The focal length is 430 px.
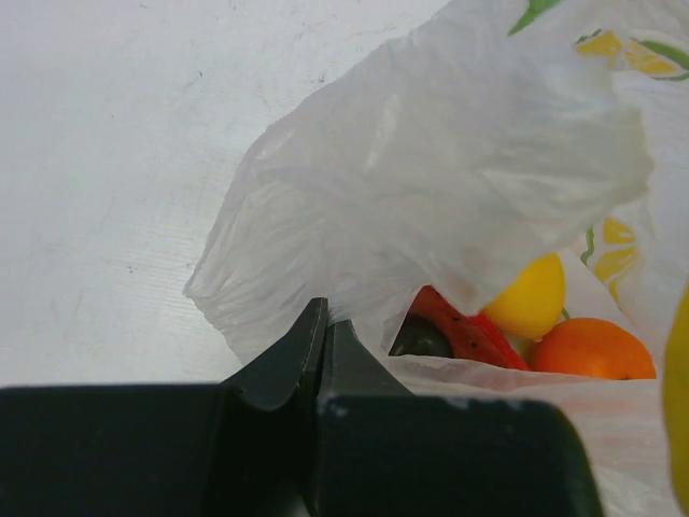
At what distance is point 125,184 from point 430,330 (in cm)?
23.8

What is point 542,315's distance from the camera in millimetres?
302

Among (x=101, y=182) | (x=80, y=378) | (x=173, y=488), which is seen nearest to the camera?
(x=173, y=488)

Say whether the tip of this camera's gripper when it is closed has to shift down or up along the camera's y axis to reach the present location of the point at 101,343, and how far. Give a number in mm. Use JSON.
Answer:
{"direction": "down", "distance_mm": 35}

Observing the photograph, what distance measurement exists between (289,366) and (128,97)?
31.0cm

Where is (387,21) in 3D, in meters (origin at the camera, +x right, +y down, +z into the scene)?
(0.040, -0.215, 0.372)

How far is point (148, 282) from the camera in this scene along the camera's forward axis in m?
0.290

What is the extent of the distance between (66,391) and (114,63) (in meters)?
0.364

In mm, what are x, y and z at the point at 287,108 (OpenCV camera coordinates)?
(-43, -124, 337)

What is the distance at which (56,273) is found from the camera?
0.282 meters

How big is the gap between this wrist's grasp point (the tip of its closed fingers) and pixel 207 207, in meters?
0.194

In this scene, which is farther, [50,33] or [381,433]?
[50,33]

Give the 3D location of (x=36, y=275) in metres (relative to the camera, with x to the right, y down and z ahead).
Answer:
(-0.204, 0.008, 0.279)

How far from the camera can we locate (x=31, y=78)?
30.8 cm

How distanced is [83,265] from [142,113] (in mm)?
121

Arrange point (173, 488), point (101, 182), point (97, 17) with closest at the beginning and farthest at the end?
point (173, 488), point (101, 182), point (97, 17)

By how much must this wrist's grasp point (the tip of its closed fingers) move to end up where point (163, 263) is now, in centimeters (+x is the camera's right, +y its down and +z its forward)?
(-12.0, -1.7, 14.6)

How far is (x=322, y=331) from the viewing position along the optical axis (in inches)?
4.48

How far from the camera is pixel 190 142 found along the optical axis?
1.039ft

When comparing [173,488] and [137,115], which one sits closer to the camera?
[173,488]

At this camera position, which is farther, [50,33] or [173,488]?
[50,33]

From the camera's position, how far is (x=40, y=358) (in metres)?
0.269

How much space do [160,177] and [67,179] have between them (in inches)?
2.48

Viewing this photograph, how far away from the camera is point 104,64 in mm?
319

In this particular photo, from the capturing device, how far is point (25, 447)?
0.030m

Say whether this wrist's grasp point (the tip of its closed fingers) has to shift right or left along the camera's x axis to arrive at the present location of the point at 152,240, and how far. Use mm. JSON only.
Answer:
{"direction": "left", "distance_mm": 129}

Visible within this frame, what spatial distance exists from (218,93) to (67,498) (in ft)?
1.131
